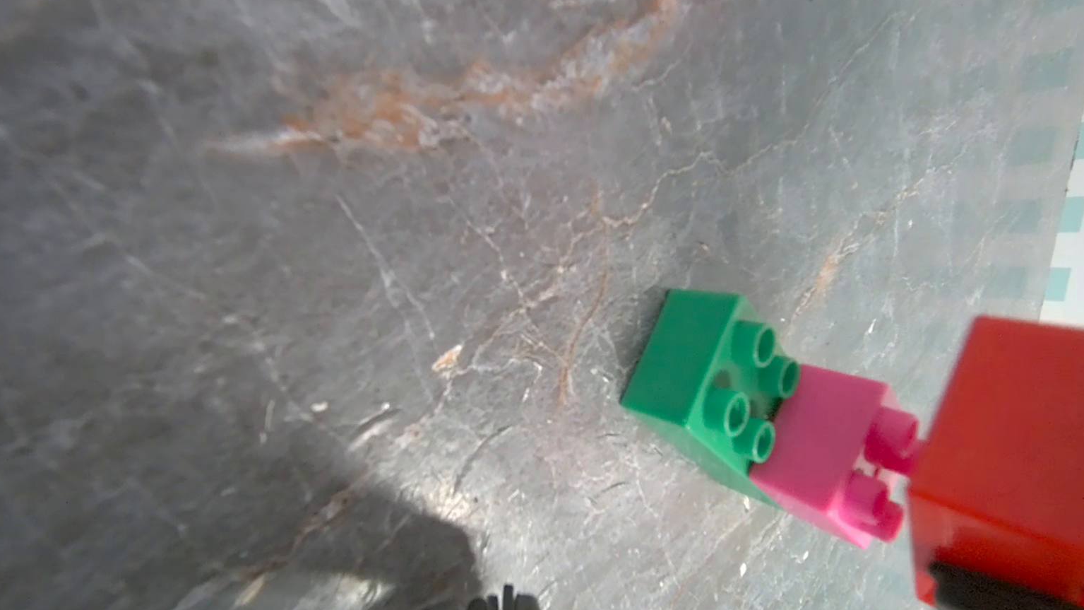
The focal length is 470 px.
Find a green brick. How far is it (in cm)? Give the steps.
Position in the image: (712, 381)
Edges: (644, 352), (775, 409)
Apparent span = √((775 − 644)² + (409 − 352)²) = 143 px
Actual span ≈ 3.5 cm
Distance = focal length × actual span ÷ apparent span = 470 × 3.5 ÷ 143 = 11.5 cm
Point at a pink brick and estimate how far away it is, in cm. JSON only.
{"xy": [844, 452], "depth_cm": 10.7}
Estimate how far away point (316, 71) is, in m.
0.068
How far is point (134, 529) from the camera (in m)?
0.065
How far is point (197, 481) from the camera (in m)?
0.068
